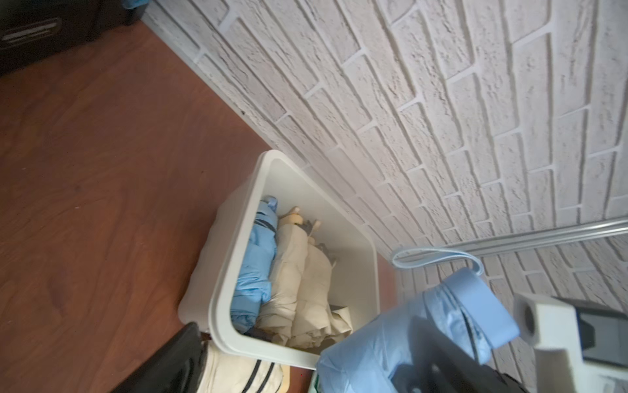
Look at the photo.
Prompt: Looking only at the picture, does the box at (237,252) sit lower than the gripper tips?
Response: No.

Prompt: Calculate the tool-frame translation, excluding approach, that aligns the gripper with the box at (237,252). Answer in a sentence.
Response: It's 0.065 meters to the left and 0.040 meters down in the gripper's frame.

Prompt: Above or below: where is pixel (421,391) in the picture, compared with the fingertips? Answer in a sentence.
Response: In the picture, pixel (421,391) is below the fingertips.

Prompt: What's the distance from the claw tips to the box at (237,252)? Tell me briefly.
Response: Approximately 0.124 meters.

